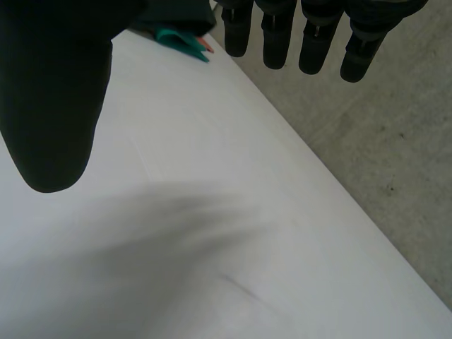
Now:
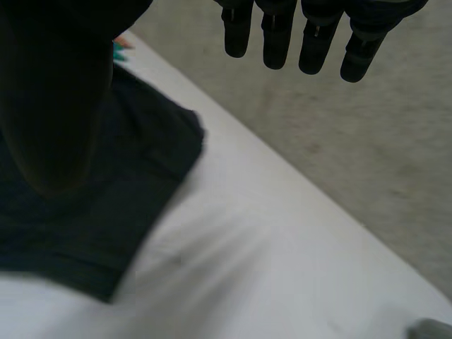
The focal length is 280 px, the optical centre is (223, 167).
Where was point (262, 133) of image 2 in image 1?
[330, 162]
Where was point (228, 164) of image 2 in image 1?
[298, 189]
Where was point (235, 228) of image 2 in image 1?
[305, 266]
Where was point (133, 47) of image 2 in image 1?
[212, 52]
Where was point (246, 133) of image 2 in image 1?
[314, 158]
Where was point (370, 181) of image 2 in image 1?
out of view
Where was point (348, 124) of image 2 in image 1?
[439, 172]
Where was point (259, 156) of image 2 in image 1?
[327, 186]
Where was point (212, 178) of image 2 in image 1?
[282, 201]
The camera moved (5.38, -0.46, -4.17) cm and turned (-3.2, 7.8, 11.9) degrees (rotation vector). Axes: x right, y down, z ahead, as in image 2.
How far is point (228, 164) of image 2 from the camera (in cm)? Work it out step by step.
Same point in image 1: (298, 189)
Lens distortion: small
With the camera's turn undone = (298, 189) rotated by (3.2, -7.8, -11.9) degrees = (260, 161)
Disparity in x = 260 - 228 = 32 px
Pixels from centre = 260 - 223 = 37 px
Depth = (focal length * move right - pixels from centre * move ahead) / disparity = (280 * 5.38 - 37 * (-4.17)) / 32 = (1506.4 - (-154.29)) / 32 = 1660.69 / 32 = 51.9 cm
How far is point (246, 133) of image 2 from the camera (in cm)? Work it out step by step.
Same point in image 1: (314, 158)
Lens distortion: small
With the camera's turn undone = (314, 158) rotated by (3.2, -7.8, -11.9) degrees = (269, 129)
Disparity in x = 269 - 246 = 23 px
Pixels from centre = 269 - 223 = 46 px
Depth = (focal length * move right - pixels from centre * move ahead) / disparity = (280 * 5.38 - 46 * (-4.17)) / 23 = (1506.4 - (-191.82)) / 23 = 1698.22 / 23 = 73.8 cm
